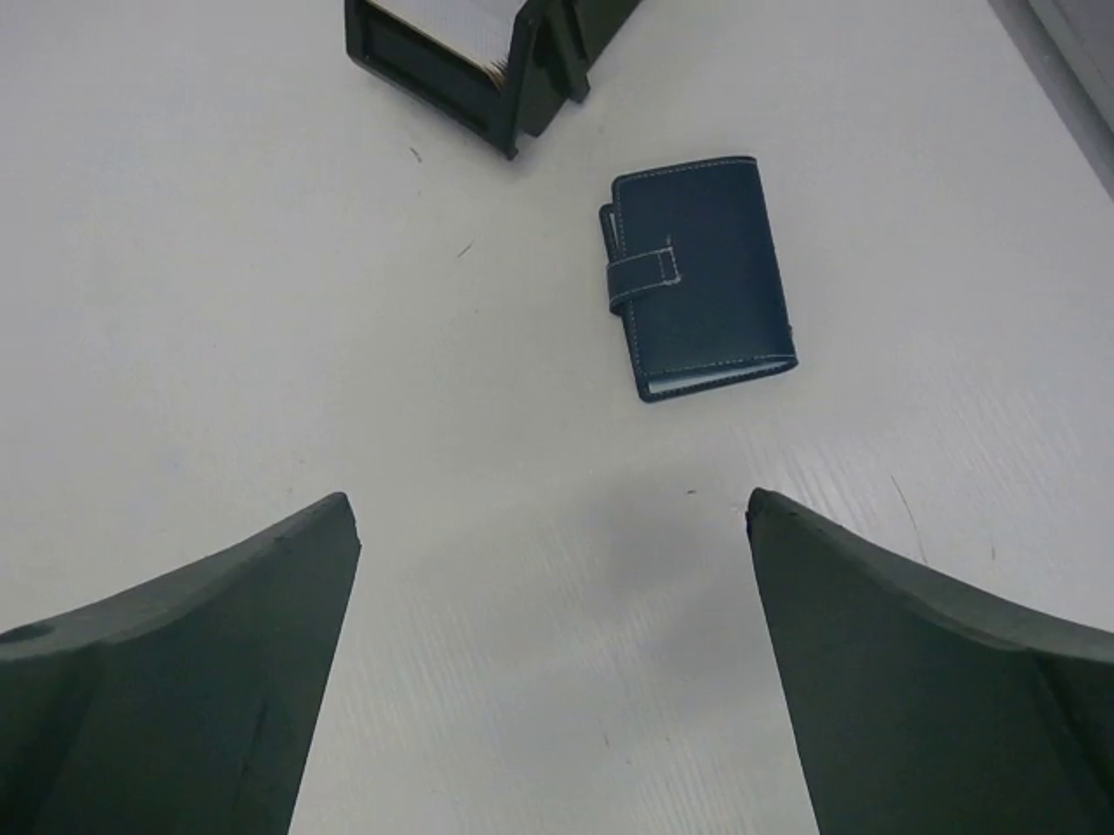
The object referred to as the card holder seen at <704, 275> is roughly 11.2 cm long.
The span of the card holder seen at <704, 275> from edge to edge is 7.9 cm.
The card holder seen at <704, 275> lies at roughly 31.9 cm from the camera.
